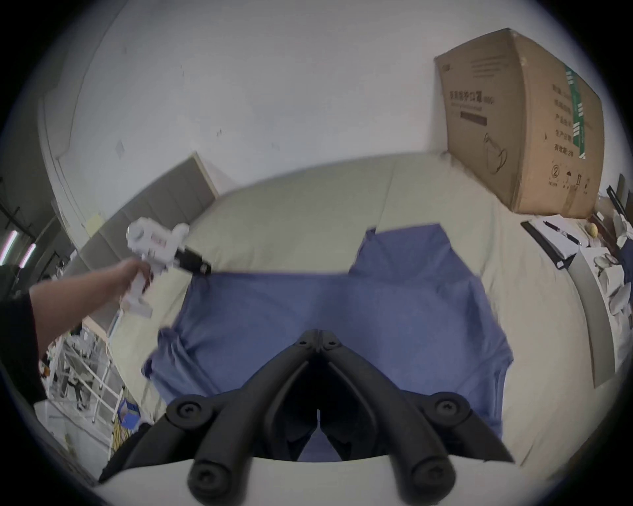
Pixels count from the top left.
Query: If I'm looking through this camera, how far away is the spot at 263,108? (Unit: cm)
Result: 78.7 centimetres
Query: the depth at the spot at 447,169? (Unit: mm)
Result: 556 millimetres
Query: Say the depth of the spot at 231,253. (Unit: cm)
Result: 52.4 centimetres
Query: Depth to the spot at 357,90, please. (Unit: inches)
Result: 25.6 inches
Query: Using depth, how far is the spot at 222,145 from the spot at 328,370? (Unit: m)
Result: 1.313 metres
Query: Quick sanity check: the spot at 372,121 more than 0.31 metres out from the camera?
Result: yes
